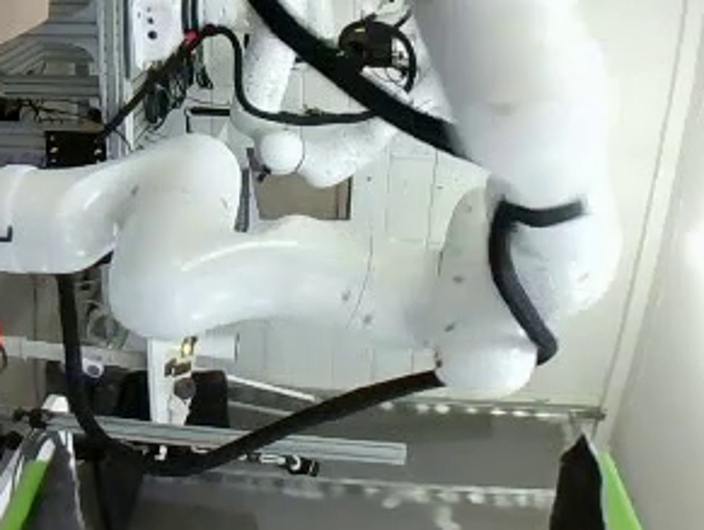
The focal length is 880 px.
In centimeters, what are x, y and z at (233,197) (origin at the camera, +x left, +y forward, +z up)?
(11.9, 88.3, 6.9)

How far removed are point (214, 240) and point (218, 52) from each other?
1.688 metres

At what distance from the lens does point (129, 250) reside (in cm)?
78.7

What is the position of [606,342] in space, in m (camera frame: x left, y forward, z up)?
(-1.160, 3.885, -0.352)

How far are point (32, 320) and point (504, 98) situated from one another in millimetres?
3196

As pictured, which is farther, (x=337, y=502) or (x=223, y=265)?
(x=337, y=502)

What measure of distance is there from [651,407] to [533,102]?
10.809ft

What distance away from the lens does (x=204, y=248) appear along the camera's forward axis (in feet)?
2.617

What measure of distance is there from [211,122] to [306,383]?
188.4cm

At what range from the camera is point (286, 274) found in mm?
806

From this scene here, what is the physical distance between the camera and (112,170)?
876mm

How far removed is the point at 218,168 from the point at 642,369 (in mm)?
3187

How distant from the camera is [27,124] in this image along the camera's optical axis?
6.464ft

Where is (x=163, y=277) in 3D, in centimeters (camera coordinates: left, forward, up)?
(16.9, 78.0, -1.1)

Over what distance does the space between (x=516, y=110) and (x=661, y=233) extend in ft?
11.114

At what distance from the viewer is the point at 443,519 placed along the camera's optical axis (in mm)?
3496

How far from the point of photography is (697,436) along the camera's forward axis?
2.974 metres

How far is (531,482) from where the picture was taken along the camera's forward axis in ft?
12.260

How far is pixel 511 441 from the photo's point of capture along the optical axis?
3963 millimetres
